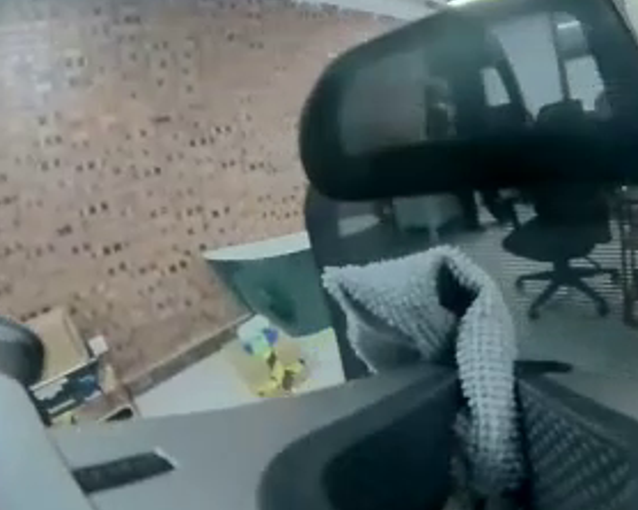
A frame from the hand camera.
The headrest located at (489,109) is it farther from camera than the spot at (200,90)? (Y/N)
N

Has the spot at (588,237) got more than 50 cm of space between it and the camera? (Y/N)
N

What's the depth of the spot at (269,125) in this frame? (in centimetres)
Estimated at 264.8 cm.

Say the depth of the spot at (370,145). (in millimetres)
About 327 mm.

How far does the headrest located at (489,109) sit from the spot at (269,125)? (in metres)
Somewhere around 2.612 m.

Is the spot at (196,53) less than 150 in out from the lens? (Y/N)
Y

